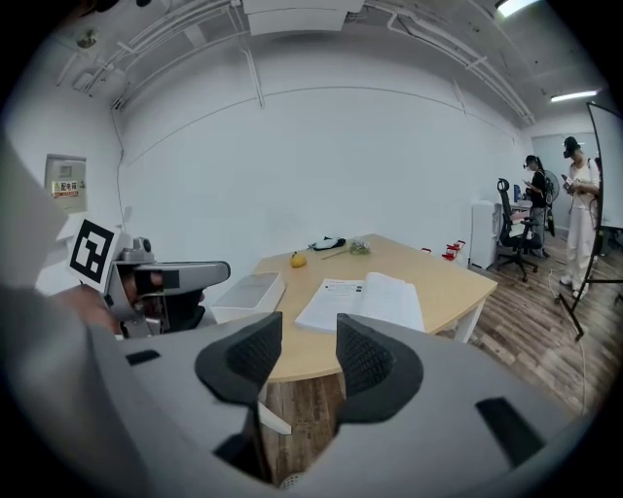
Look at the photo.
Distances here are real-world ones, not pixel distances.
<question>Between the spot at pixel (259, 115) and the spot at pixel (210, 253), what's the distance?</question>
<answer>Around 126.1 cm.</answer>
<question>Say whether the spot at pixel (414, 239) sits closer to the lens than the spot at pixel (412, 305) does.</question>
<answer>no</answer>
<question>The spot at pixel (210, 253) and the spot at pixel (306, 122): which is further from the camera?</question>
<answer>The spot at pixel (210, 253), I'd say.</answer>
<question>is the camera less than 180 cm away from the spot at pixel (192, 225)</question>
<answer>yes</answer>
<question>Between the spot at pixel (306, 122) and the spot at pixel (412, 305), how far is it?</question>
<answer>139.4 cm or so.</answer>
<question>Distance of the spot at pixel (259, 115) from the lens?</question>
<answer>That's 94.9 cm.</answer>
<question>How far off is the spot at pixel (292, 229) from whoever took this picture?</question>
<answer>About 118.7 cm.</answer>
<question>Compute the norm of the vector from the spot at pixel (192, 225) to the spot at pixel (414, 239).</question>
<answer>212.6 cm or so.</answer>
